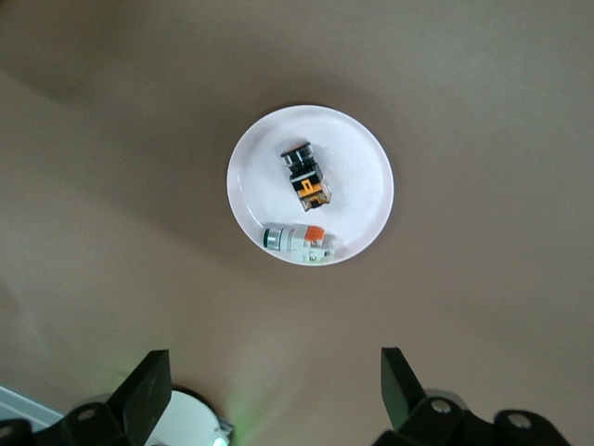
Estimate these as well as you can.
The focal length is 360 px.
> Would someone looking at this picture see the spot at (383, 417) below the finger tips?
yes
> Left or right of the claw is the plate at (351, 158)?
right
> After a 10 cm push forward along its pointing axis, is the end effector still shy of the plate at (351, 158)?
yes
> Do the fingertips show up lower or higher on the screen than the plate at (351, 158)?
lower
